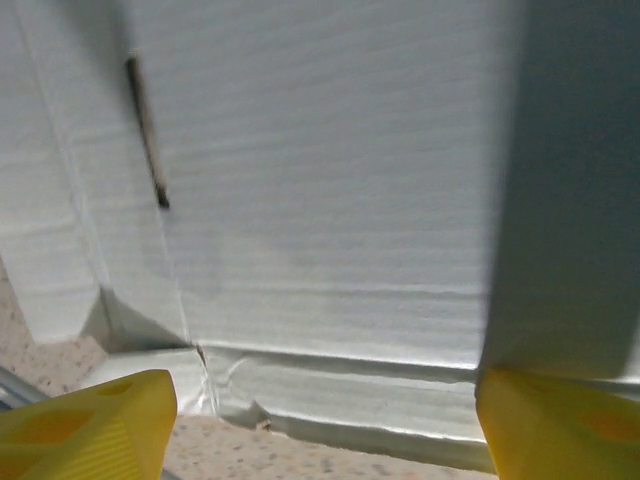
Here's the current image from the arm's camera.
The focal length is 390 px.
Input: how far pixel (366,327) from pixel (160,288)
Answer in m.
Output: Approx. 0.068 meters.
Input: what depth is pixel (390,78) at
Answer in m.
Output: Approx. 0.082 meters.
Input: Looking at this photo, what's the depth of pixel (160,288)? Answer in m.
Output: Approx. 0.125 meters.
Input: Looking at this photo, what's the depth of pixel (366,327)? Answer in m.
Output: Approx. 0.102 meters.
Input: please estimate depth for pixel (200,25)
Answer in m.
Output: Approx. 0.094 meters.
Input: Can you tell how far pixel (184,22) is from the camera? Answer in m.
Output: Approx. 0.095 meters.
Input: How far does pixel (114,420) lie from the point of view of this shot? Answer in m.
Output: Approx. 0.068 meters.
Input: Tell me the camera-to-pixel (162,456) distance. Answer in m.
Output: Approx. 0.088 meters.
